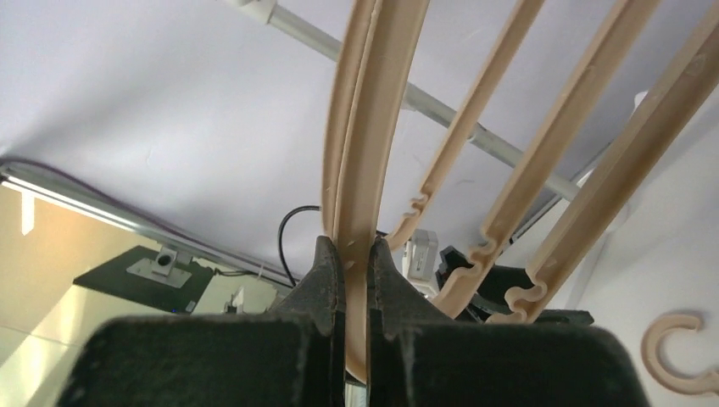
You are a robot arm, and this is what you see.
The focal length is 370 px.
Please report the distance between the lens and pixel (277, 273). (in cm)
84.6 cm.
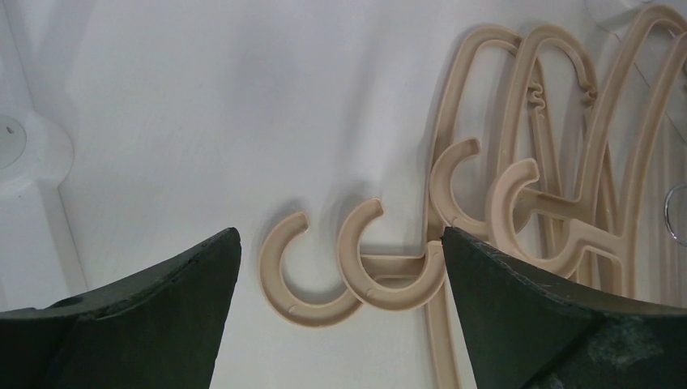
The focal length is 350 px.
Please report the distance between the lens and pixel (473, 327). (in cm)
11.8 cm.
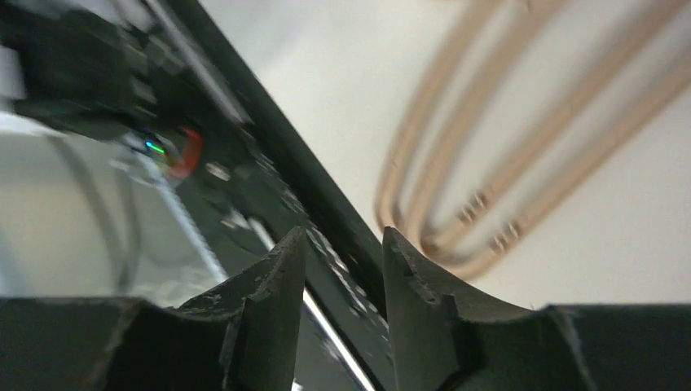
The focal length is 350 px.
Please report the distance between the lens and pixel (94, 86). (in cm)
25.2 cm.
